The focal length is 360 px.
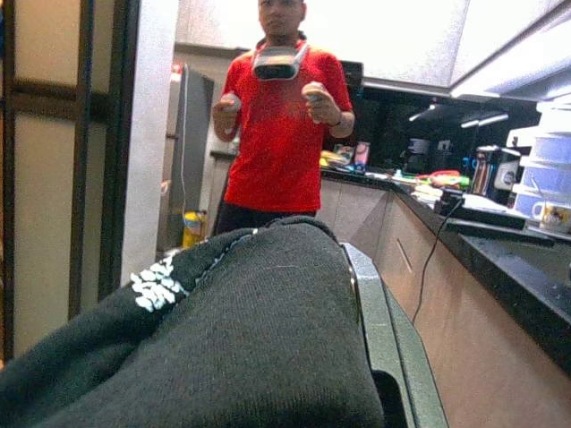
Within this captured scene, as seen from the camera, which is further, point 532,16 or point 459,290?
point 532,16

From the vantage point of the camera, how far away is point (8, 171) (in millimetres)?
977

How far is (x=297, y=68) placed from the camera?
3.584ft

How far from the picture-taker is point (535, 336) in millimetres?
451

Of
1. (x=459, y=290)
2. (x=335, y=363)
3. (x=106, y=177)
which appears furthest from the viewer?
(x=106, y=177)

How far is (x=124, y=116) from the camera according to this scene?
98.9 cm

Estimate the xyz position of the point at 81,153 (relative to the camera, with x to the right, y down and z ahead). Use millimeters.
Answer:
(-519, -154, 907)

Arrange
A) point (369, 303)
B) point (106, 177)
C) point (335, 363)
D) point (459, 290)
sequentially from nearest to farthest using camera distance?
point (335, 363) < point (369, 303) < point (459, 290) < point (106, 177)

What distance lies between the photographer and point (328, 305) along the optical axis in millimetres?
70

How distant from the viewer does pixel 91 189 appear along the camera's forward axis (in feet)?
3.21

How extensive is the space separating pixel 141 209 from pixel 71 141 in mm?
299

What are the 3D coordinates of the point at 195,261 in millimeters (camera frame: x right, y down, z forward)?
(-22, 11, 88)

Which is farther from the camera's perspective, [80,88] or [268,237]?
[80,88]

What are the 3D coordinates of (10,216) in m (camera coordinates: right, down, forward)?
(-0.771, 0.006, 0.997)

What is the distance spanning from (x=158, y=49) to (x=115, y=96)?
234 millimetres

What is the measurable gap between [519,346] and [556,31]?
101.7 cm

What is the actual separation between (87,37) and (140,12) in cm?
19.7

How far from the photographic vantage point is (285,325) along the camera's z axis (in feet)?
0.21

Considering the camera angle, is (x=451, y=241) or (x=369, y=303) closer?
(x=369, y=303)

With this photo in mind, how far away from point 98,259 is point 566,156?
1445 millimetres

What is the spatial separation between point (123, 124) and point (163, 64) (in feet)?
0.87

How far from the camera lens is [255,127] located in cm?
117.6

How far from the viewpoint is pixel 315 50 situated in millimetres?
1155
